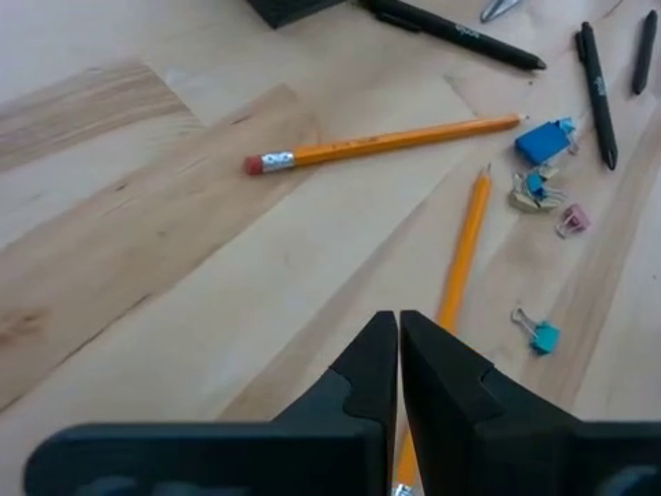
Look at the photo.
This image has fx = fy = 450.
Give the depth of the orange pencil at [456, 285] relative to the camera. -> Roughly 20.7 centimeters.
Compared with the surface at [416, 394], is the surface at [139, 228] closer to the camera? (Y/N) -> N
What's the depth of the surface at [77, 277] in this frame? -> Its depth is about 15.2 centimeters.
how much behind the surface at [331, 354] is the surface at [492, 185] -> Roughly 7.1 centimeters farther from the camera.
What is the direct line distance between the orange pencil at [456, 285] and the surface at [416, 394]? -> Approximately 13.0 centimeters.
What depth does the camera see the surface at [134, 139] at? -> It's 17.7 centimeters away.
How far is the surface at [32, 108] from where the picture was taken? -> Its depth is about 16.7 centimeters.
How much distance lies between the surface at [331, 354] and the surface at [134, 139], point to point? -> Just about 11.3 centimeters.
